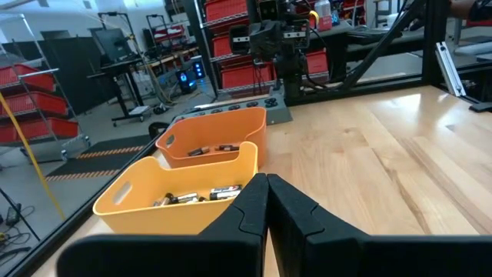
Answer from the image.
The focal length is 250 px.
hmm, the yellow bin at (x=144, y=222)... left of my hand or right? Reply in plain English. To bring the tool in line with the yellow bin at (x=144, y=222), nudge it left.
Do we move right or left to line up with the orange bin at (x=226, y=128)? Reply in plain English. With the gripper as reference, the orange bin at (x=226, y=128) sits to the left.
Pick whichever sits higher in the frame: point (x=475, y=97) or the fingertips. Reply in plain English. In the frame, point (x=475, y=97) appears higher than the fingertips.
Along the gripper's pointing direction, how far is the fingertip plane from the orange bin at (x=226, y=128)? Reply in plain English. Moving straight along its axis, the tool tip reaches the level of the orange bin at (x=226, y=128) after 43.1 cm.
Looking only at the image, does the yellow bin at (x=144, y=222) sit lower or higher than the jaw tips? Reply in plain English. In the image, the yellow bin at (x=144, y=222) appears lower than the jaw tips.
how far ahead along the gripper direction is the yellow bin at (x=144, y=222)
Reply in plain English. Measured along the approach axis, the fingertips are short of the yellow bin at (x=144, y=222) by 13.8 cm.
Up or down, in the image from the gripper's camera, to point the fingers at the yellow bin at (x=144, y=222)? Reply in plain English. In the wrist camera frame, the gripper points at the yellow bin at (x=144, y=222) by going down.
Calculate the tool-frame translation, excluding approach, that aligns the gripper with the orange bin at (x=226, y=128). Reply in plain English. To center the orange bin at (x=226, y=128) on the tool axis, the gripper moves 6.0 cm left and 10.6 cm down.
